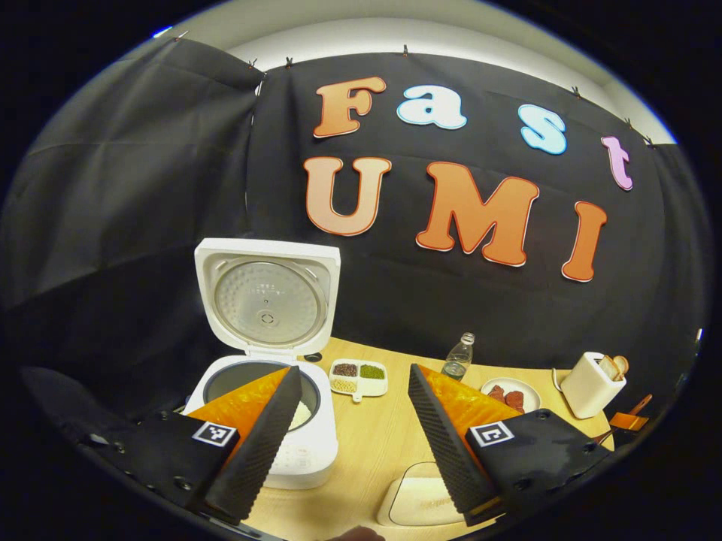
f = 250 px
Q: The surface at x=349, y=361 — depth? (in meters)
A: approximately 0.665 meters
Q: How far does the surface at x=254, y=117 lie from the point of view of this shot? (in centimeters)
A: approximately 81.0 centimeters
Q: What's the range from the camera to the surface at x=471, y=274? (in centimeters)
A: approximately 68.1 centimeters
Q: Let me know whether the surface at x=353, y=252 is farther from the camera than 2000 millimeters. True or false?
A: false
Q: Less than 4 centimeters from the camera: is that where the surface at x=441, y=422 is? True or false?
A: false
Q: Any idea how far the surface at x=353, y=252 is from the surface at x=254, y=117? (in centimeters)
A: approximately 86.5 centimeters
